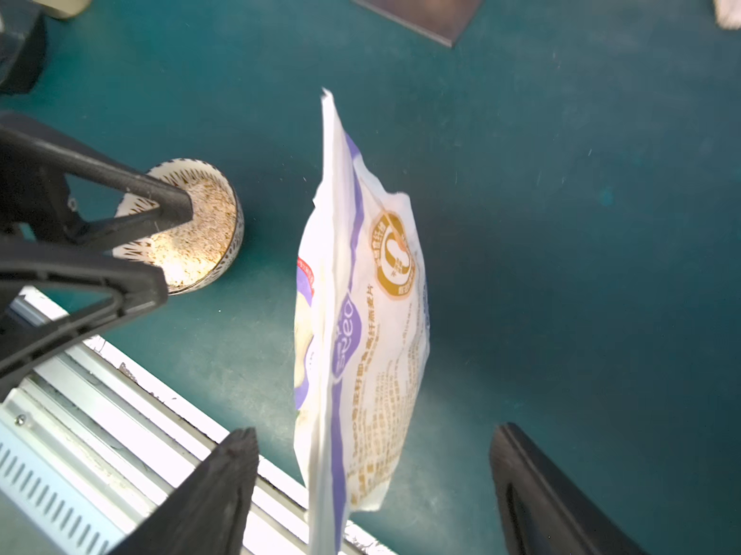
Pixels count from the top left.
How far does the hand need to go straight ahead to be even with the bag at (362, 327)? approx. 4.0cm
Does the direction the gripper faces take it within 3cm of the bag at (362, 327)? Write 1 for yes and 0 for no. 1
